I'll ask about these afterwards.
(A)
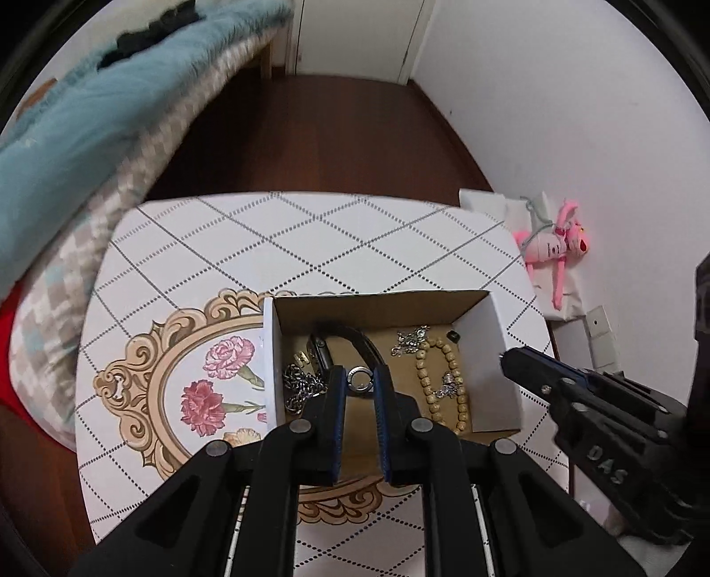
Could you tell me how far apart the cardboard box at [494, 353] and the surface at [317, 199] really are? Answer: 25.2 cm or so.
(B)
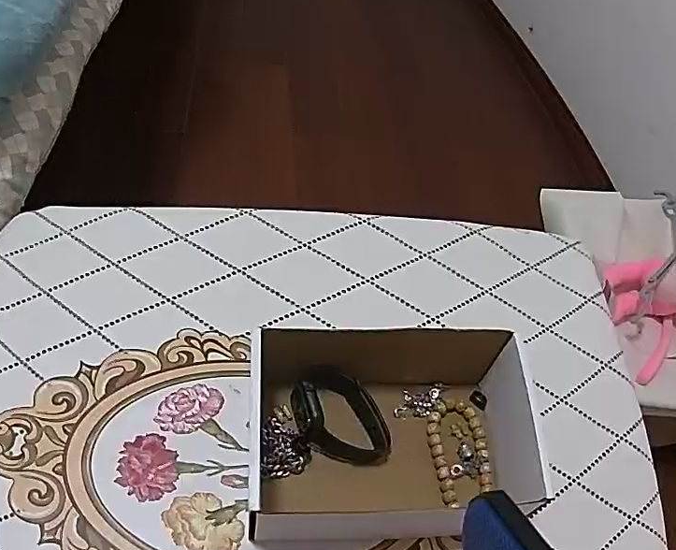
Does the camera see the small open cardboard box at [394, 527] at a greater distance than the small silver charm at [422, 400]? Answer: No
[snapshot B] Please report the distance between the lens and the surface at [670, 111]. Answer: Maybe 97.5 cm.
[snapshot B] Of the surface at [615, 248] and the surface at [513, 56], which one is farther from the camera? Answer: the surface at [513, 56]
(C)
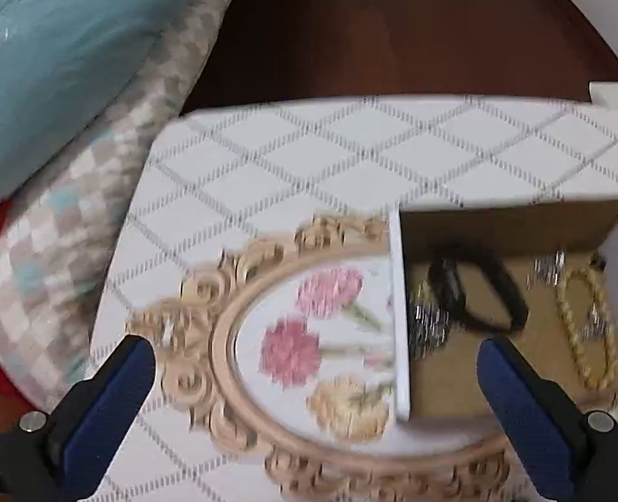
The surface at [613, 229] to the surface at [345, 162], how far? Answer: About 22.7 cm.
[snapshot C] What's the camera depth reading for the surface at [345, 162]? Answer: The surface at [345, 162] sits about 33.0 cm away.
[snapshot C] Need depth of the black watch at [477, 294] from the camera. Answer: Around 25.6 cm.
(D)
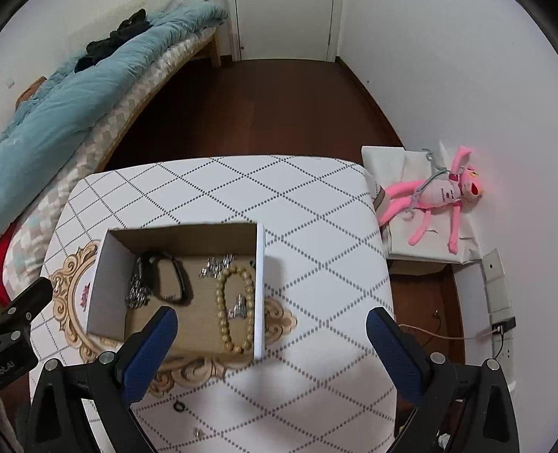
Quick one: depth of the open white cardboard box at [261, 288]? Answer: Approximately 17.7 cm.
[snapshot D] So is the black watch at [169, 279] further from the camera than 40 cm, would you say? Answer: No
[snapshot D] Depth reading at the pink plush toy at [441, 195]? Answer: About 55.3 cm from the camera.
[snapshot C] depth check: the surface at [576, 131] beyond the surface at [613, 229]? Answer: Yes
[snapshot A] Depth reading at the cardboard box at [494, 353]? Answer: Around 20.1 cm.
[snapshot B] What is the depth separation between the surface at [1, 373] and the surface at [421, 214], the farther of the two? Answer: That's about 81.2 cm.
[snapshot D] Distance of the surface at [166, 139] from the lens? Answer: It's 105.1 cm away.
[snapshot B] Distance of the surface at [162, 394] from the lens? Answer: Looks like 38.5 cm.
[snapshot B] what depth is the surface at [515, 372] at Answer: Somewhere near 36.7 cm.
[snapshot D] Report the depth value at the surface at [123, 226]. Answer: Roughly 28.4 cm.
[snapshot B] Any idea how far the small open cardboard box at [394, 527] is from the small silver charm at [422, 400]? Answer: Around 11.0 cm.
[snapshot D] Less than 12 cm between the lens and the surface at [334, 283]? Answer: No
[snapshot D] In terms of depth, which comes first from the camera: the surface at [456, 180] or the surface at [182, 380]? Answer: Pretty sure it's the surface at [182, 380].
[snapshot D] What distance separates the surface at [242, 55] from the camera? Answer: I'd estimate 162.6 cm.
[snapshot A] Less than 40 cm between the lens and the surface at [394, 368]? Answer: Yes
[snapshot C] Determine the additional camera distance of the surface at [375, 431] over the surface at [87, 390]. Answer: That's about 14.9 cm.
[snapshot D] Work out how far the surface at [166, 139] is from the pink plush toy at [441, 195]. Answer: The distance is about 123.2 cm.
